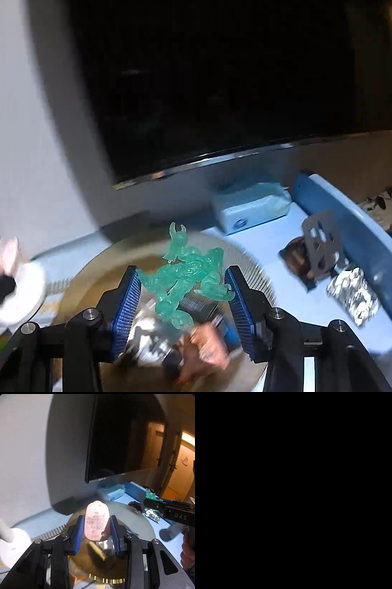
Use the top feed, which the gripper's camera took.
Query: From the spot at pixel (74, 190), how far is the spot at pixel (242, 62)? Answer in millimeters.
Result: 345 mm
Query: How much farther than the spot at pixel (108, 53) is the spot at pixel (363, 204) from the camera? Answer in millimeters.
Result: 437 mm
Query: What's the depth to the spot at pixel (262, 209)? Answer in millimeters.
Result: 386 mm
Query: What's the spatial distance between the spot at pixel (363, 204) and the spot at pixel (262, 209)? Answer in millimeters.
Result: 541 mm
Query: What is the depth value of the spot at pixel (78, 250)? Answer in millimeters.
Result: 398 mm
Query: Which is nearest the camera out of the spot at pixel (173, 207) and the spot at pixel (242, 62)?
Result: The spot at pixel (242, 62)
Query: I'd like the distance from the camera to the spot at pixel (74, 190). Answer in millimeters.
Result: 358 mm
